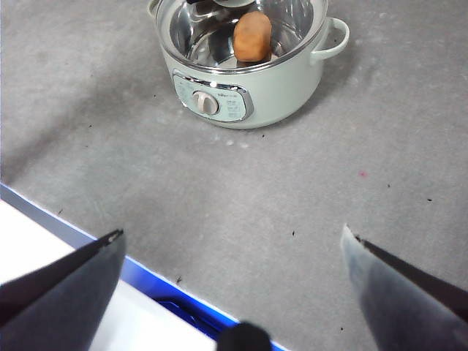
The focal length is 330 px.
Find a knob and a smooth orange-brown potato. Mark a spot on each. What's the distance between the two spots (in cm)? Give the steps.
Knob: pixel (207, 104), depth ≈ 44.8 cm
Smooth orange-brown potato: pixel (252, 31), depth ≈ 48.9 cm
Difference across the image ≈ 13.2 cm
Depth difference = 48.9 - 44.8 = 4.1 cm
Total distance = √(difference across the image² + depth difference²) = √(13.2² + 4.1²) = 13.8 cm
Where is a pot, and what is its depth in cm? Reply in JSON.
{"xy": [232, 94], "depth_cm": 43.0}
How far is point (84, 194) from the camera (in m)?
0.504
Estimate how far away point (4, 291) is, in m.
0.081
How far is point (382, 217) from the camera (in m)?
0.435
